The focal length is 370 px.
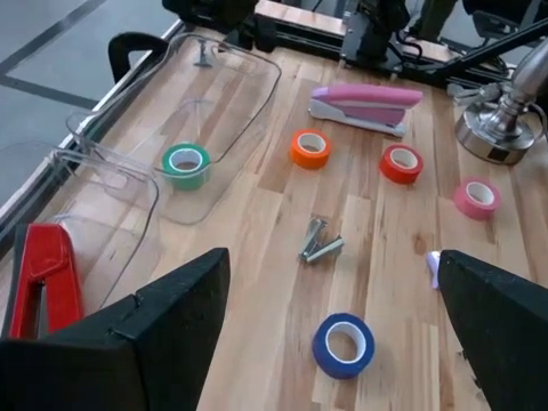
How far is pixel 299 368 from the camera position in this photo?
1.240 feet

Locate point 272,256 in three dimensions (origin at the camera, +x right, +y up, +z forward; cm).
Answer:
(-0.1, -6.3, 45.6)

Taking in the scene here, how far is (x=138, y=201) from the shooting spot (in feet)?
1.605

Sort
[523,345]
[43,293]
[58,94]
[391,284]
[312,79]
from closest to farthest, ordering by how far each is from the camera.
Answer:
[523,345] → [43,293] → [391,284] → [312,79] → [58,94]

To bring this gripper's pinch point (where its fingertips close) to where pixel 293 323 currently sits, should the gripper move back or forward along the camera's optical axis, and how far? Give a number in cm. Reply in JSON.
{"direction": "forward", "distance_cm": 29.8}

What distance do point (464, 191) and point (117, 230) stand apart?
1.567ft

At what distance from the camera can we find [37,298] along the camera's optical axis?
14.09 inches

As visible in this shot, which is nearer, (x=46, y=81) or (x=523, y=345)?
(x=523, y=345)

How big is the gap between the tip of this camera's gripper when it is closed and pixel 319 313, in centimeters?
32.6

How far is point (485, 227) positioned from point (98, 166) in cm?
55.3

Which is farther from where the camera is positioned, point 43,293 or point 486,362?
point 43,293

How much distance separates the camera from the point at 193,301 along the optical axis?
79 mm

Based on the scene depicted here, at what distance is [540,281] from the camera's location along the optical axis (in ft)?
1.528

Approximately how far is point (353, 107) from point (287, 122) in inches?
4.41

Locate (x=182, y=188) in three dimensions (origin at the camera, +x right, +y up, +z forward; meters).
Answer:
(-0.122, 0.022, 0.504)

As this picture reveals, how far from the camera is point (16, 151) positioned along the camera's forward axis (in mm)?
1644

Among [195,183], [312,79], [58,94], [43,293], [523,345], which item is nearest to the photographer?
[523,345]

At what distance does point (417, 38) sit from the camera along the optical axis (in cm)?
81.8

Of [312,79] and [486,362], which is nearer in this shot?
[486,362]

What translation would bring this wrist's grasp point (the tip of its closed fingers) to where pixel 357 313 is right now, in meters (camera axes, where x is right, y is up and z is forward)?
(0.078, -0.105, 0.311)

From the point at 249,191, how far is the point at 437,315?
289 millimetres

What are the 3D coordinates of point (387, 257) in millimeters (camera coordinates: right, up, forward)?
(148, -68, 470)

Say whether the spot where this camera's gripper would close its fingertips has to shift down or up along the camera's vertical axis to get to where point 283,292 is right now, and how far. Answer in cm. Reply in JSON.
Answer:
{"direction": "down", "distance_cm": 8.1}

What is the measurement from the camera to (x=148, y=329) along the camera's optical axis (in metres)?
0.063

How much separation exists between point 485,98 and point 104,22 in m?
2.431

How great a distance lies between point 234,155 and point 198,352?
487 millimetres

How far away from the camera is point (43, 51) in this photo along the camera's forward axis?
6.944 ft
